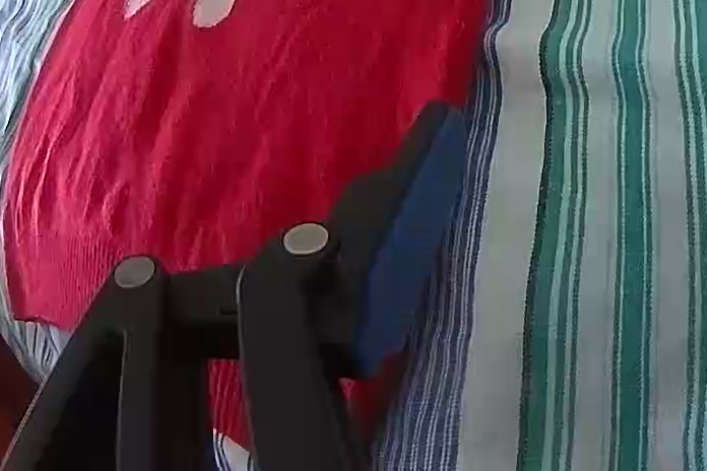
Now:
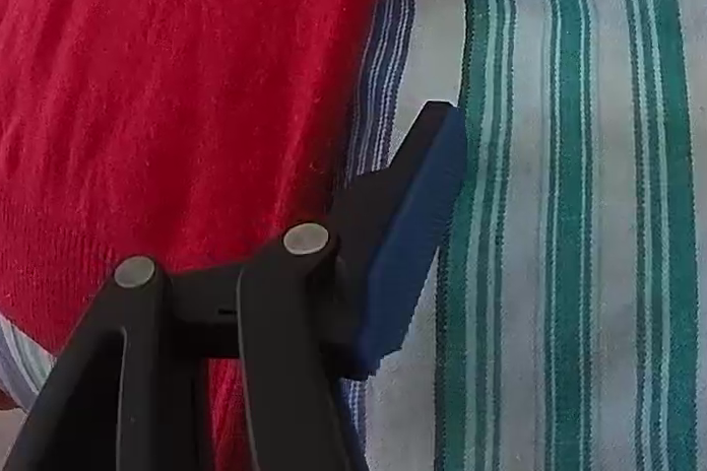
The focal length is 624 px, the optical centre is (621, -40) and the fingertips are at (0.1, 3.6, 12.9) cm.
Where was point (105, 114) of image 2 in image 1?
[214, 182]
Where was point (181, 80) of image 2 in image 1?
[289, 156]
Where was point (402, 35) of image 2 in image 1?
[492, 119]
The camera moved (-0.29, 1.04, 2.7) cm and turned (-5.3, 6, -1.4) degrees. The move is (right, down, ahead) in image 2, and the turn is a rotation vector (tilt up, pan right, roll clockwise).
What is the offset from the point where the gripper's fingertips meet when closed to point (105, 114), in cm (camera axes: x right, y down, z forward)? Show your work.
Match in image 1: (214, 182)
Lens distortion: too large to triangulate
Estimated depth ≈ 13.9 cm
Right of the camera ≈ -15.9 cm
Down from the camera ≈ 4.7 cm
From the fingertips = (right, down, depth) − fingertips = (-15.9, 4.7, 13.9) − (0.1, 3.6, 12.9) = (-16.0, 1.1, 1.0) cm
Between the fingers? no
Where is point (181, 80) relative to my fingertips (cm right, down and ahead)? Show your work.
Match in image 1: (289, 156)
Lens distortion: too large to triangulate
Estimated depth ≈ 13.9 cm
Right of the camera ≈ -12.2 cm
Down from the camera ≈ 3.3 cm
From the fingertips = (right, down, depth) − fingertips = (-12.2, 3.3, 13.9) − (0.1, 3.6, 12.9) = (-12.3, -0.3, 1.0) cm
Between the fingers? no
